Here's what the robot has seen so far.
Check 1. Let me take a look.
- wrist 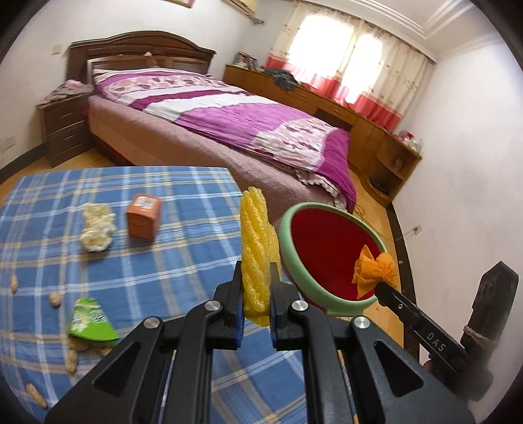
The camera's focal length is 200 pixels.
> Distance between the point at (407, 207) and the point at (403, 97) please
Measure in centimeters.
200.3
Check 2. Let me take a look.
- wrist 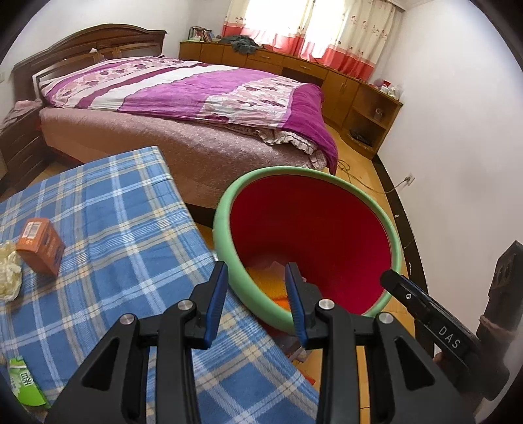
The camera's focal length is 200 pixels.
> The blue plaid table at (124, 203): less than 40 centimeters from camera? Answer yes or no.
yes
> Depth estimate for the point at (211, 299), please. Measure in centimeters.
8.3
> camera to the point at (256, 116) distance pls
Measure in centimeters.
59.3
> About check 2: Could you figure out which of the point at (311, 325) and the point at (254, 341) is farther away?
point at (254, 341)
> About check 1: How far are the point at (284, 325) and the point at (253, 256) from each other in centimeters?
4.1
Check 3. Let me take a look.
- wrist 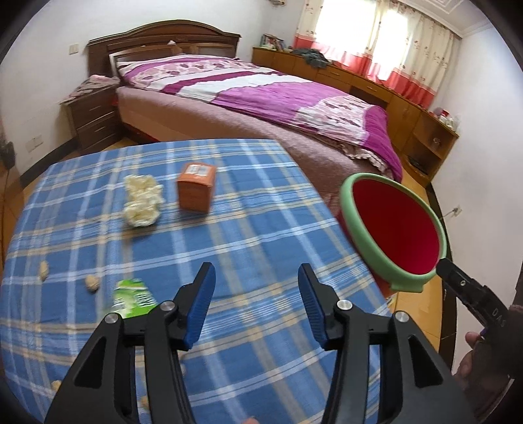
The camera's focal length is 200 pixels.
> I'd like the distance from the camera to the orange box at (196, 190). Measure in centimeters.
23.4
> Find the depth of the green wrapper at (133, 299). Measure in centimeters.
14.8
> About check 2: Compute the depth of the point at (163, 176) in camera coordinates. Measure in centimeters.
27.5
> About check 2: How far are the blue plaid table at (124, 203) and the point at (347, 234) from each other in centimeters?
35.3
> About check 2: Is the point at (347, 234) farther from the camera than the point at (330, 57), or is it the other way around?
point at (330, 57)
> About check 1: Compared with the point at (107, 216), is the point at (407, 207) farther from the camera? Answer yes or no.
yes
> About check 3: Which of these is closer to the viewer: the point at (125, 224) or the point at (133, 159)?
point at (125, 224)
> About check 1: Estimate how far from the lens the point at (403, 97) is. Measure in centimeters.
214.5
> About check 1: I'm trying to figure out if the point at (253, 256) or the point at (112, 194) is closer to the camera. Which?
point at (253, 256)
